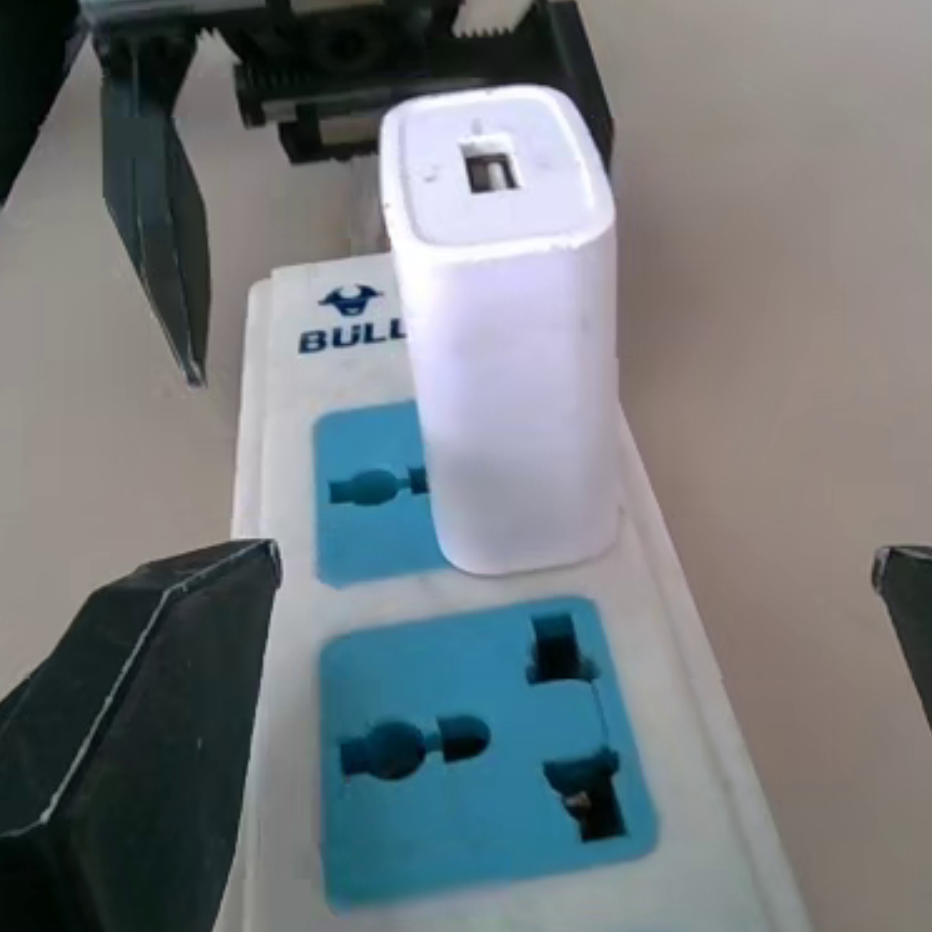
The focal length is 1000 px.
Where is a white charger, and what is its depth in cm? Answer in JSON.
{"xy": [492, 329], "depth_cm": 10.8}
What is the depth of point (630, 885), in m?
0.10
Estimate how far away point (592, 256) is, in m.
0.10
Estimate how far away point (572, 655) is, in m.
0.12
